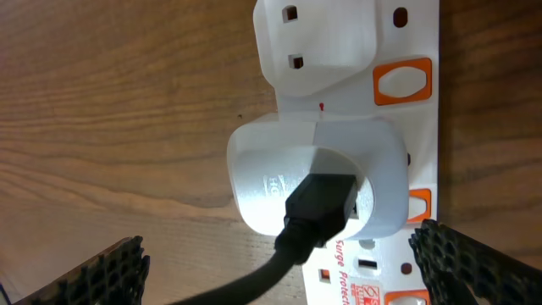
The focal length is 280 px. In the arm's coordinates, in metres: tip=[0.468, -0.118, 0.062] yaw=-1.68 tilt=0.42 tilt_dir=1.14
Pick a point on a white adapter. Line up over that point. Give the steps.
White adapter: at (349, 50)
Spot straight below the gripper: (282, 229)
Gap right in the image ≈ 0.017 m
Gap up in the image ≈ 0.067 m
Image right, in the arm's axes = (cos(yaw), sin(yaw)) = (cos(-1.68), sin(-1.68)) = (-0.109, -0.994)
Image up, in the arm's axes = (-sin(yaw), cos(yaw)) = (0.994, -0.109)
Move = gap right * image right + gap up * image up = 0.017 * (-0.109, -0.994) + 0.067 * (0.994, -0.109) = (0.065, -0.024) m
Target = tip + move = (0.468, -0.118) + (0.065, -0.024) = (0.533, -0.142) m
Length of the move = sqrt(0.065^2 + (-0.024)^2) = 0.069 m
Lined up to begin with (within 0.02 m)? 0.069 >= 0.02, so no
